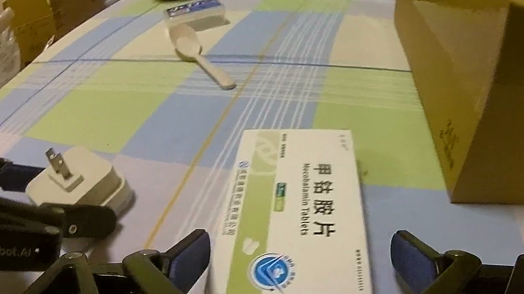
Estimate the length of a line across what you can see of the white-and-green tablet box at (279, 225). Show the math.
Actual span ≈ 6.4 cm
Edge pixels: (216, 225), (365, 227)
Apparent span = √((365 - 216)² + (227 - 225)²) = 149 px
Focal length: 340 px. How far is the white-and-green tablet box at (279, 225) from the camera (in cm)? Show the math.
Distance from the camera = focal length · actual span / apparent span = 340 · 6.4 / 149 = 14.6 cm
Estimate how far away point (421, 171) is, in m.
0.227
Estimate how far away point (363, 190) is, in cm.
21.5
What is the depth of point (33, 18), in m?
0.893
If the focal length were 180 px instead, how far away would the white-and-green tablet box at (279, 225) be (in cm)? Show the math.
Distance from the camera = focal length · actual span / apparent span = 180 · 6.4 / 149 = 7.7 cm
